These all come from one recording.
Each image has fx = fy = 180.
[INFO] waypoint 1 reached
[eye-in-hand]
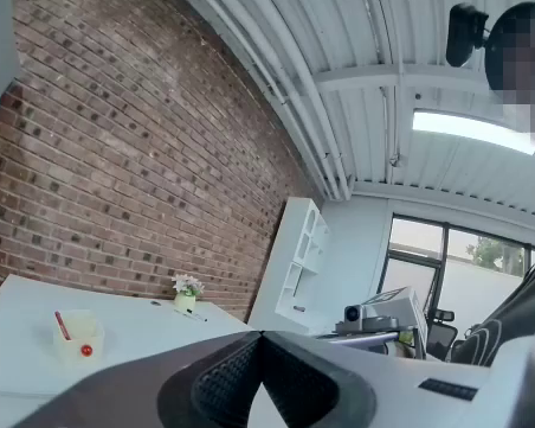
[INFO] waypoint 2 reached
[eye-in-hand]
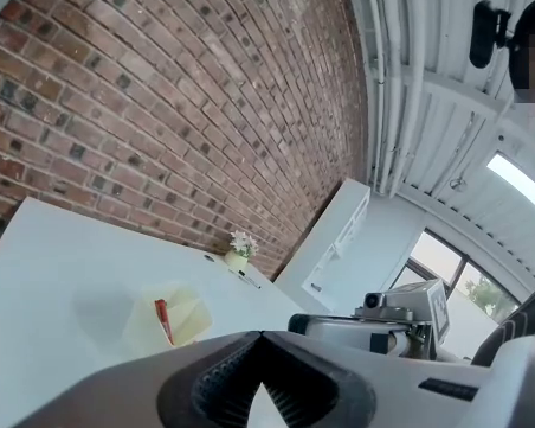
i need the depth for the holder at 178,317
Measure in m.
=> Approx. 0.27 m.
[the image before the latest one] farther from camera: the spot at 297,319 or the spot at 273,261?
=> The spot at 273,261.
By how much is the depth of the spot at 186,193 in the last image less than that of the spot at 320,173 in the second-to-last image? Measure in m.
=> 1.70 m.
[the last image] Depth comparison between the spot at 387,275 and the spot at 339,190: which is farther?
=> The spot at 387,275.
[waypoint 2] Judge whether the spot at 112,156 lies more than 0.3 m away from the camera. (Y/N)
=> Y.
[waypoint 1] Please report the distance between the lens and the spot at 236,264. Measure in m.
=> Approx. 1.44 m.
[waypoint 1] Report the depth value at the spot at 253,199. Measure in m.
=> Approx. 1.56 m.
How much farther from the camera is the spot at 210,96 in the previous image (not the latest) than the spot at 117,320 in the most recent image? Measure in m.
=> 0.88 m.
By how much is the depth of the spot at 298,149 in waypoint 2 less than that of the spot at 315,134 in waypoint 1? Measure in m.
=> 0.70 m.
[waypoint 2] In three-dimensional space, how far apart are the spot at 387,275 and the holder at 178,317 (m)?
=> Approx. 2.78 m.
